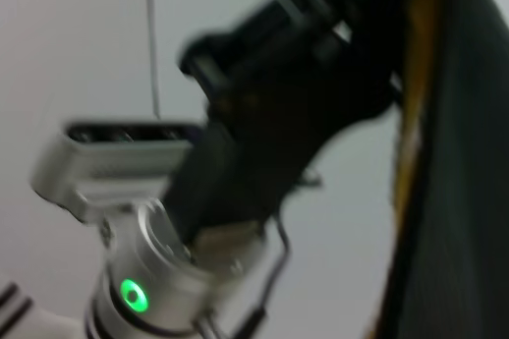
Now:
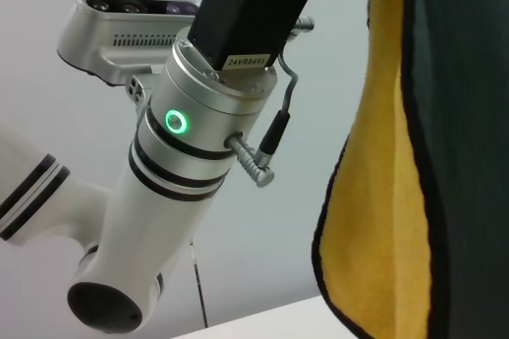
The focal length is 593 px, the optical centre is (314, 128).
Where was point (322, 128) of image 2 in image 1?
[329, 241]
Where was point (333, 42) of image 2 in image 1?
[347, 150]
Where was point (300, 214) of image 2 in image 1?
[297, 337]
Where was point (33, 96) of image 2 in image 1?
[24, 191]
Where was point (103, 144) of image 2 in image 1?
[91, 247]
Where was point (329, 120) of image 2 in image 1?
[337, 233]
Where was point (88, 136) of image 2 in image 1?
[77, 237]
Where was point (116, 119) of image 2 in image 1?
hidden
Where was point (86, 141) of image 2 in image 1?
[74, 243]
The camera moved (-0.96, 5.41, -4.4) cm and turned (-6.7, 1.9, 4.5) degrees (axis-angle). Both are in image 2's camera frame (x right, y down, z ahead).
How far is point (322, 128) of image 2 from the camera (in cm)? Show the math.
In image 1: (329, 241)
Lens distortion: small
Without the rotation = (329, 241) rotated by (6.7, -1.9, -4.5) degrees = (315, 170)
Parallax in y = 170 - 128 = 42 px
Pixels from centre = 170 - 128 = 42 px
Depth = (focal length · move down - pixels from centre · move ahead) / parallax = (593 · 5.41 - 42 · (-4.4)) / 42 = (3208.13 - (-184.8)) / 42 = 3392.93 / 42 = 80.8 cm
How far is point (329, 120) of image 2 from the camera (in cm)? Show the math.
In image 1: (337, 233)
Lens distortion: small
Without the rotation = (337, 233) rotated by (6.7, -1.9, -4.5) degrees = (322, 161)
Parallax in y = 161 - 120 = 41 px
Pixels from centre = 161 - 128 = 33 px
Depth = (focal length · move down - pixels from centre · move ahead) / parallax = (593 · 5.41 - 33 · (-4.4)) / 41 = (3208.13 - (-145.2)) / 41 = 3353.33 / 41 = 81.8 cm
